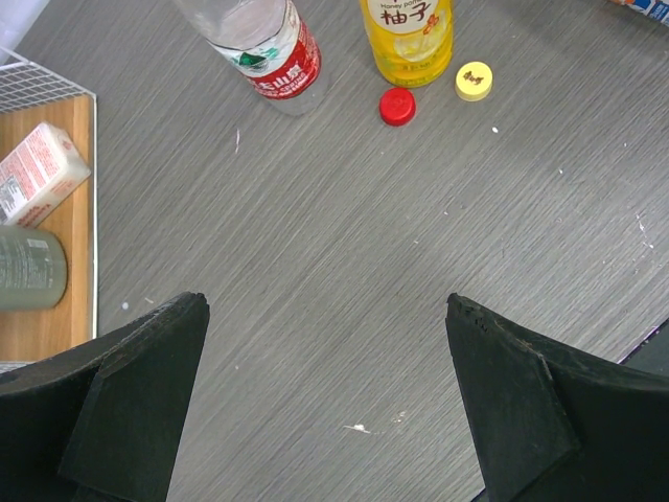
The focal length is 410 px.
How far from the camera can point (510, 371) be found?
0.097 meters

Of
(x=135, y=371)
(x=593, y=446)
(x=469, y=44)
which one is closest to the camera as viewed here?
(x=593, y=446)

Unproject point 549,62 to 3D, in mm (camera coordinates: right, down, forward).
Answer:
(175, -157, 333)

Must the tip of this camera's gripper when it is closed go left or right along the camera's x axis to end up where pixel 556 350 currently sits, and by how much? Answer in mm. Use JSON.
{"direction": "right", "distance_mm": 53}

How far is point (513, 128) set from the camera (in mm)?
337

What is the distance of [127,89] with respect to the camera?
1.467ft

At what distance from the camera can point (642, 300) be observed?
0.302 metres

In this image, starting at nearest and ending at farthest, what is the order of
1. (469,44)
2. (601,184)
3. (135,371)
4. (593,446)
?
(593,446) < (135,371) < (601,184) < (469,44)

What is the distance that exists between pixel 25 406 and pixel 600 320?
351 millimetres

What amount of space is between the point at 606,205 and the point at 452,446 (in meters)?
0.225

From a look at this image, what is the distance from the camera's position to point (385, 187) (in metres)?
0.362

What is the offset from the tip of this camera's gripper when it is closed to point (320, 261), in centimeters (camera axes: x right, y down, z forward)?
(-1.0, -1.0, 22.3)

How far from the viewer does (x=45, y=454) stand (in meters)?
0.067

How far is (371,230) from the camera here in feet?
1.187

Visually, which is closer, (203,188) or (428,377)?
(428,377)

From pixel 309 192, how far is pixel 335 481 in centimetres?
25.6

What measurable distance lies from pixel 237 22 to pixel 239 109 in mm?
162

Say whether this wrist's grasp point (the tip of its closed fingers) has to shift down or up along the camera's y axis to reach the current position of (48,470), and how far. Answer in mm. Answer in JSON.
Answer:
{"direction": "down", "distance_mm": 18}

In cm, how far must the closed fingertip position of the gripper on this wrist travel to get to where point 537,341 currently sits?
7.3

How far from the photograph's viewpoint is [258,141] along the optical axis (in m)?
0.399

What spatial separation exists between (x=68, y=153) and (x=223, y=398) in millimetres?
299

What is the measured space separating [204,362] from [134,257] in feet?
0.442

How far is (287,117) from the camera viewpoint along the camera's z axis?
393 mm

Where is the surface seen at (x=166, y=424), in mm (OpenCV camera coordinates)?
(-47, 48, 114)

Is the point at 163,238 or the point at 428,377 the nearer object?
the point at 428,377

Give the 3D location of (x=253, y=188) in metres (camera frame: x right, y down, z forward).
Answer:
(-0.079, -0.062, 0.396)

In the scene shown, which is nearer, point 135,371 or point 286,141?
point 135,371
